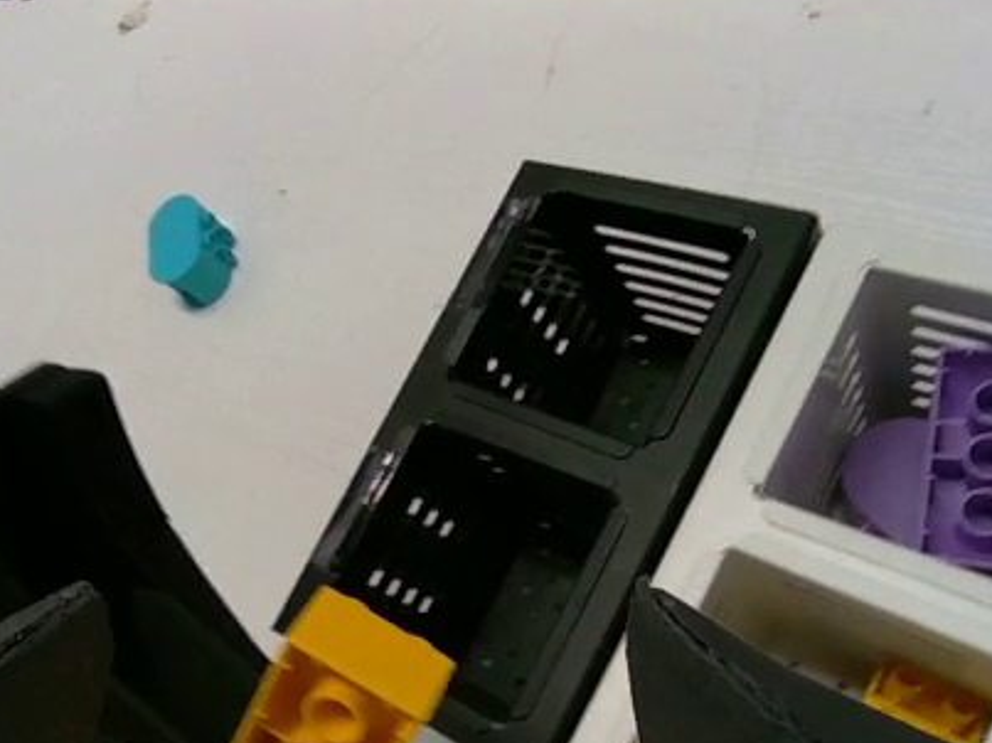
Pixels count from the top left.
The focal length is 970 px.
Q1. How far is the held brick from where the fingertips are? A rough figure will do. Answer in a sentence.
A1. I'd put it at 6 centimeters.

Q2. distance gripper fingertips→the bin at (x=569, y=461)? A rough figure will do. Answer in a sentence.
A2. I estimate 16 centimeters.

